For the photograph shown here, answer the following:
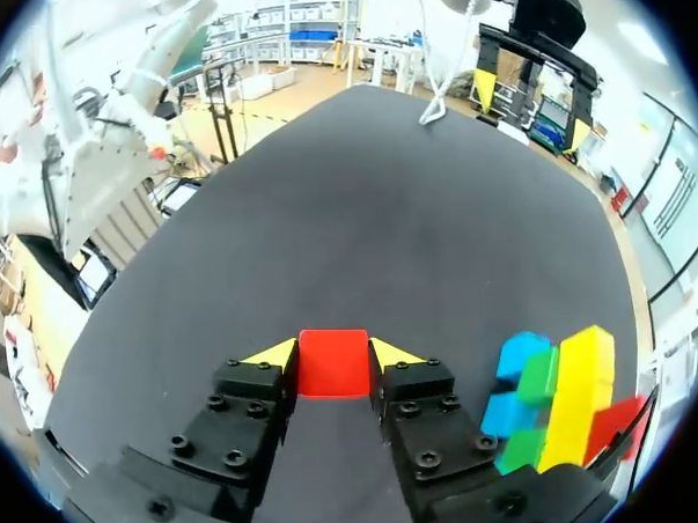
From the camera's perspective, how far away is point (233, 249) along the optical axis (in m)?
0.19

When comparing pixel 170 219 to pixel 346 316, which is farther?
pixel 170 219

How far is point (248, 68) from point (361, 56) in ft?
6.47

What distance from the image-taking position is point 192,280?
0.17 m

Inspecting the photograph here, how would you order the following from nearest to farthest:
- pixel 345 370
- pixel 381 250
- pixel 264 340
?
1. pixel 345 370
2. pixel 264 340
3. pixel 381 250

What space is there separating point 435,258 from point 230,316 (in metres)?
0.17

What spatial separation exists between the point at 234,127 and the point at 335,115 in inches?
83.32

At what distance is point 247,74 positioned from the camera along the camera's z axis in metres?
2.73

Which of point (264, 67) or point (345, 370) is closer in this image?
point (345, 370)

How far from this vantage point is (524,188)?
0.932 ft

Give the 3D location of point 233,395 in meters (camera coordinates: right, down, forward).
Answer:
(-0.037, 0.044, 0.064)

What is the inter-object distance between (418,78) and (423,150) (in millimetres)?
4011

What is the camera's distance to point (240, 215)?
20.8 cm

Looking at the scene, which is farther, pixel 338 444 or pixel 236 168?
pixel 236 168

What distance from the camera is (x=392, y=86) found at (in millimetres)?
2611

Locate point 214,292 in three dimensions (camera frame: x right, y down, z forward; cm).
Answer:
(-10.1, 2.4, 16.5)

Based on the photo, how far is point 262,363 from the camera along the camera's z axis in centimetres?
7.7

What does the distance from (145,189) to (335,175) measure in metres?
0.44

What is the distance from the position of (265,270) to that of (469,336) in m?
0.16

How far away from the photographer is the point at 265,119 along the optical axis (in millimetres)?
1962

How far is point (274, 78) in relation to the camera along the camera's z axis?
236.9 cm

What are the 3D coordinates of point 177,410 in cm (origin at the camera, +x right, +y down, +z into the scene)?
(-11.5, 10.3, 11.2)

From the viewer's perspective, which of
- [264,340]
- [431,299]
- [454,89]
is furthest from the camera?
[454,89]
